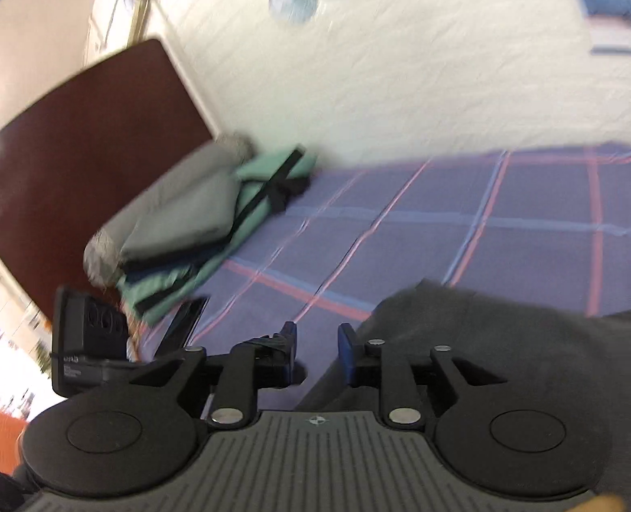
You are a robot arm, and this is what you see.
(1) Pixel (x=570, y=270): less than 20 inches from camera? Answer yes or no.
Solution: Yes.
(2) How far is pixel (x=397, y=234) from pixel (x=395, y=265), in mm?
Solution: That's roughly 63 millimeters.
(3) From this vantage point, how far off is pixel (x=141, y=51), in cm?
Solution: That's 73.6 centimeters.
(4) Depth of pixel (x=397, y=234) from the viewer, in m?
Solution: Around 0.396 meters.
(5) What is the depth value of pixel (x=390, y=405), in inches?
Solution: It's roughly 2.4 inches from the lens.
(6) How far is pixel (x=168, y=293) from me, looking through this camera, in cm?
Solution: 53.9 centimeters, roughly.
